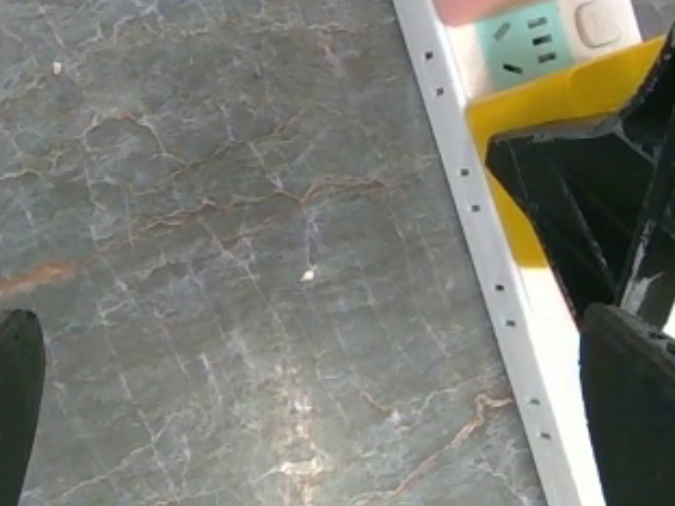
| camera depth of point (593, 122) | 241 millimetres |
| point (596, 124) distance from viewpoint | 237 millimetres |
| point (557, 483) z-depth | 335 millimetres |
